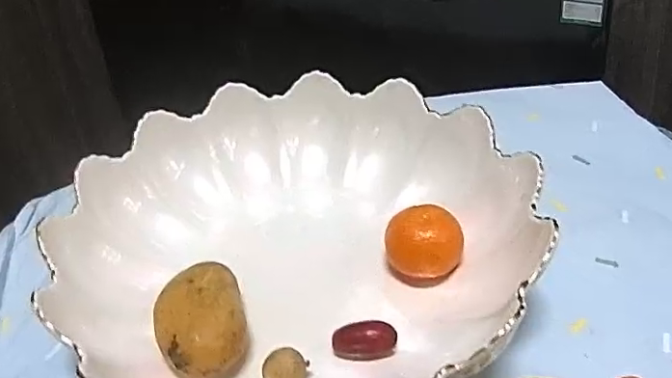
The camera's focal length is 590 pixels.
> If the camera focused exactly on the black dishwasher, would the brown mango be blurred because it lies behind the focus or in front of the focus?
in front of the focus
> Which should a helper touch first if told to work through the objects from left to right in this photo, the brown mango or the tangerine near x=422, y=243?
the brown mango
> Turning the image 90 degrees counterclockwise, in which half would the brown mango land, top or bottom?
bottom
> If the only one of the brown mango and the black dishwasher left unmoved is the one nearest the lens, is the black dishwasher left unmoved?
no
> With scissors working up from the picture's bottom, which of the tangerine near x=422, y=243 or the black dishwasher do they reach first?
the tangerine
